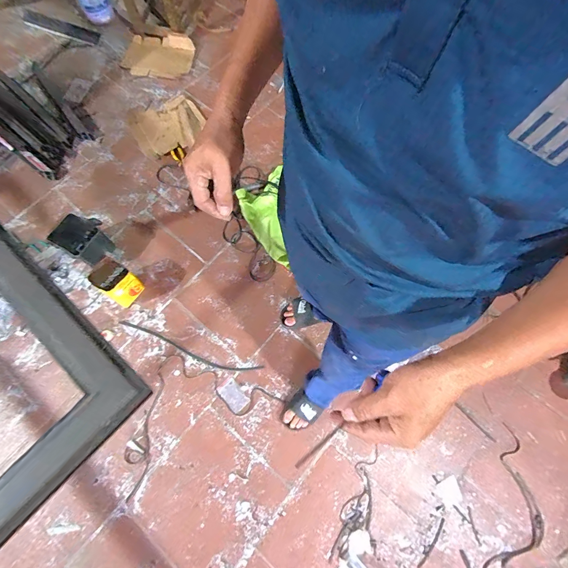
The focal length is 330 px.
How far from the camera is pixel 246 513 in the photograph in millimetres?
1062

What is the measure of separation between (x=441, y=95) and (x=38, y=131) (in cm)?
187.7

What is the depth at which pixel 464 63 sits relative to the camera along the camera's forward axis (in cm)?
16.7

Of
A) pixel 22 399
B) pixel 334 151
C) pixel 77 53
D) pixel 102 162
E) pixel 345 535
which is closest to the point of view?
pixel 334 151

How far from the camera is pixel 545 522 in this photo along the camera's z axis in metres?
1.057

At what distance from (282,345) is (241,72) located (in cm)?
98.4

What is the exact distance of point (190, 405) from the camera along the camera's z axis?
1174 mm

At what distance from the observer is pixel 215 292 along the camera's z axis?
1.312m

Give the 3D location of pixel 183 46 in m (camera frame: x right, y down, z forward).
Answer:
(-0.532, -1.252, 1.720)

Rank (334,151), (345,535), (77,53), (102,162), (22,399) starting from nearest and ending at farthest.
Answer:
(334,151), (345,535), (22,399), (102,162), (77,53)

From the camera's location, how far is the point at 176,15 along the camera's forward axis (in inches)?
68.05

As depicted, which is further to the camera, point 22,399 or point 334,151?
point 22,399

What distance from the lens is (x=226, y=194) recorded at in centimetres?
44.4

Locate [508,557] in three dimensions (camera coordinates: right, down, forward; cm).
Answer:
(70.5, 86.0, 102.5)

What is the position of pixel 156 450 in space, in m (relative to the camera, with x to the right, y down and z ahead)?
(-0.438, 0.573, 1.124)

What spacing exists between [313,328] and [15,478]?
3.311ft

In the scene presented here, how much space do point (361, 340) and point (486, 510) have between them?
39.41 inches

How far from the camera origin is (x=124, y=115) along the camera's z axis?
5.315 feet

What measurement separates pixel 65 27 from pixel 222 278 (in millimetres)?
1761

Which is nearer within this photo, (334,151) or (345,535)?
(334,151)

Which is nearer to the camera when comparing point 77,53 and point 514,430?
point 514,430

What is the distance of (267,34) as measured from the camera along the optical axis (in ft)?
1.291

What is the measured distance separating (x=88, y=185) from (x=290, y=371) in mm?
1207
